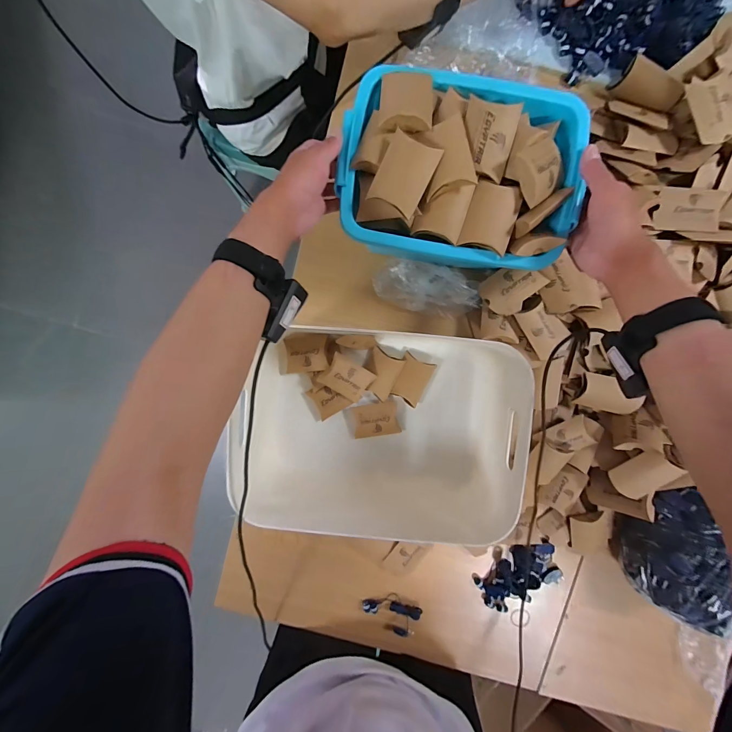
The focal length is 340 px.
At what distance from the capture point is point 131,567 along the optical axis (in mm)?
190

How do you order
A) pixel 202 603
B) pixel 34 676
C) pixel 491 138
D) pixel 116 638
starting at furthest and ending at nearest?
pixel 202 603 → pixel 491 138 → pixel 116 638 → pixel 34 676

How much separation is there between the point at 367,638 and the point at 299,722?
0.644 feet

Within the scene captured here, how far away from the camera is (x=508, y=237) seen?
1.266 ft

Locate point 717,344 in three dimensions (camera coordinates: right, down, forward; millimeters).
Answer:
(279, -17, 270)

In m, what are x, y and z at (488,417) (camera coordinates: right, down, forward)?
(0.188, 0.079, 0.522)

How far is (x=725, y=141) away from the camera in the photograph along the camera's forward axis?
473 mm

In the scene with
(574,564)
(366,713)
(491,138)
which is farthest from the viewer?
(574,564)

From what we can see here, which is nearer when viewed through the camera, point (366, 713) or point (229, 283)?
point (229, 283)

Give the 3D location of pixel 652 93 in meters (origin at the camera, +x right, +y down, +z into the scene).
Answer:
(0.409, -0.389, 0.484)

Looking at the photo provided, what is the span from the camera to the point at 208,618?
56.0cm

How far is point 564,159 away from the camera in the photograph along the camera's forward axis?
0.41 m

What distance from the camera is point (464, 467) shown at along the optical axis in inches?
21.63

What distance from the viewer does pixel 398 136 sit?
1.172 feet

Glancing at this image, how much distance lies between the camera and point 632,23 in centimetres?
47.9

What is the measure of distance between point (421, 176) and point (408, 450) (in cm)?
40.0

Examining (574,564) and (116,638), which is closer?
(116,638)

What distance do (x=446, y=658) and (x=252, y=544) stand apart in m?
0.42

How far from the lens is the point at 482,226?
0.39m

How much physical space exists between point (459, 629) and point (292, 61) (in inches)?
43.66

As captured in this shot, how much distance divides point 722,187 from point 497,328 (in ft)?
1.21

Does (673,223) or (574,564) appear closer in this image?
(673,223)

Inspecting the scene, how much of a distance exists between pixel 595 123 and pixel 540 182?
0.977 ft
